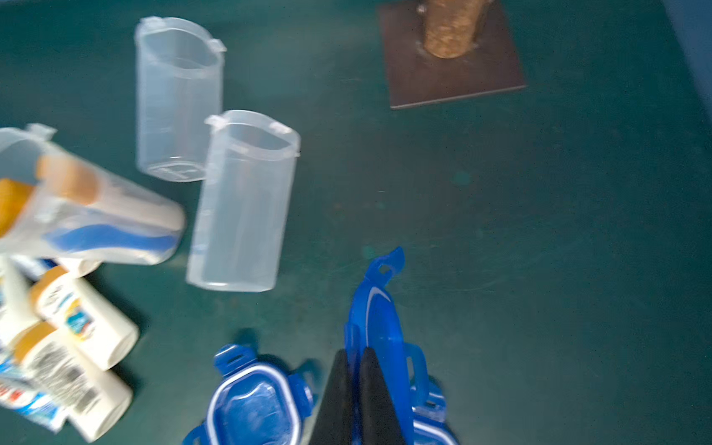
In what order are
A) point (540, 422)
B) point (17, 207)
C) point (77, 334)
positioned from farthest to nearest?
1. point (77, 334)
2. point (540, 422)
3. point (17, 207)

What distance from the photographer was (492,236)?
0.278 m

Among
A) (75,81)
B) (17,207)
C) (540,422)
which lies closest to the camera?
(17,207)

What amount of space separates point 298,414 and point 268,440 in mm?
34

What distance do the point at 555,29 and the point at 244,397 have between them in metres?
0.492

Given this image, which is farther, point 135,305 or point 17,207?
point 135,305

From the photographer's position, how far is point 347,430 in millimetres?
67

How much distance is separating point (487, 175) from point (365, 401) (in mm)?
270

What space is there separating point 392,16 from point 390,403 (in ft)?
1.297

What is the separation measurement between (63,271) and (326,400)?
36.2cm

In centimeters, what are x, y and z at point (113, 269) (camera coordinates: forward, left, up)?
(30.6, 26.7, -4.8)

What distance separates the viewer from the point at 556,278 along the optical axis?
0.265m

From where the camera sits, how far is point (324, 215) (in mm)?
298

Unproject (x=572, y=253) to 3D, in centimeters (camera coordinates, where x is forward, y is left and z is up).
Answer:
(26.9, -20.0, -2.6)

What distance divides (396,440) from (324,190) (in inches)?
10.11

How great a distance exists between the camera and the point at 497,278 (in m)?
0.270

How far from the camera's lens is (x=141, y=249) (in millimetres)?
261

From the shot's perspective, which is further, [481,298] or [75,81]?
[75,81]

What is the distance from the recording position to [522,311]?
10.30 inches

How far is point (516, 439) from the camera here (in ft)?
0.791

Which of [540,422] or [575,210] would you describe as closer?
[540,422]

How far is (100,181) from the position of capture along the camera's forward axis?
0.693ft

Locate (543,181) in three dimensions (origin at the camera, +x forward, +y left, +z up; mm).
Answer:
(286, -187, 39)
